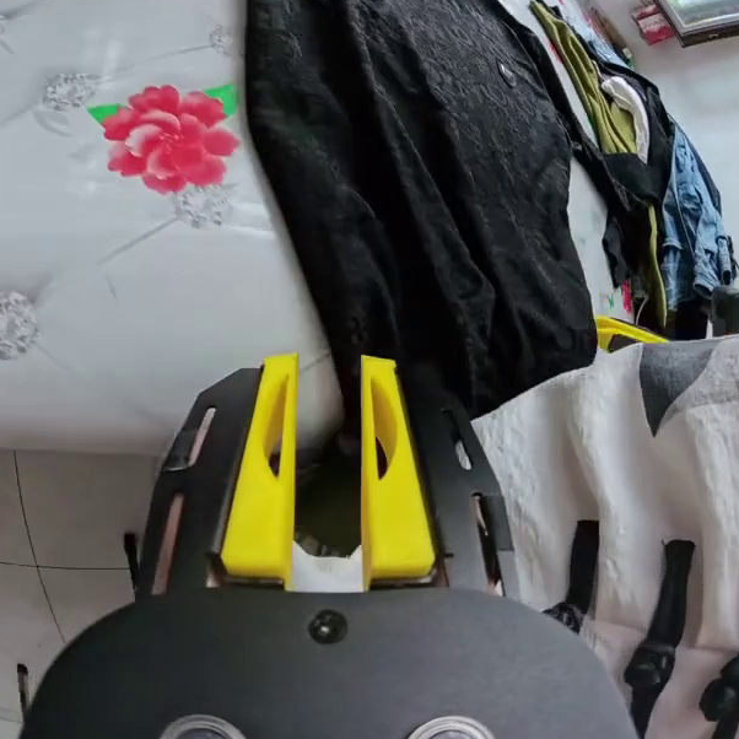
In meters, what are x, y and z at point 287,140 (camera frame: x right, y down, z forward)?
(-0.049, -0.144, 0.184)

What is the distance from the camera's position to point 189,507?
0.217 ft

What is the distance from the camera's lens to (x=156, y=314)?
15.1 centimetres

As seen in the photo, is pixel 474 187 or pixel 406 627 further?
pixel 474 187

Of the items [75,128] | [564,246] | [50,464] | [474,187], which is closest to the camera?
[75,128]

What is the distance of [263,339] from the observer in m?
0.185

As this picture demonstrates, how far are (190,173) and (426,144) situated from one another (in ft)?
0.651

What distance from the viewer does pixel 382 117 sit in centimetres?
21.0

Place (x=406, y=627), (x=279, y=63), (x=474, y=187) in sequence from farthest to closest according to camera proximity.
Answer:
(x=474, y=187) > (x=279, y=63) > (x=406, y=627)

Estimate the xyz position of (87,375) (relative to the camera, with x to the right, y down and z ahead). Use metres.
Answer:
(-0.139, 0.004, 0.135)

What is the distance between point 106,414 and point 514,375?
0.316m

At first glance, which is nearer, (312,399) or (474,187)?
(312,399)

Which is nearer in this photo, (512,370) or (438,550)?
(438,550)

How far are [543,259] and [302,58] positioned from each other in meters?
0.306

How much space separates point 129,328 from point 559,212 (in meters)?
0.458

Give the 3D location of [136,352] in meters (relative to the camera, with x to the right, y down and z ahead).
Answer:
(-0.116, -0.008, 0.147)

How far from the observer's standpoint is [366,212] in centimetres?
20.7

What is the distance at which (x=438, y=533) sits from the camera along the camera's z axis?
69 mm

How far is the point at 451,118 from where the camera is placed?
0.263 meters

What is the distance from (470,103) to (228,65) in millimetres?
245

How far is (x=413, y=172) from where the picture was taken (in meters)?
0.231

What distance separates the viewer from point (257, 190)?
18.2 centimetres

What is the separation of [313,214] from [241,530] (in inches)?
7.04
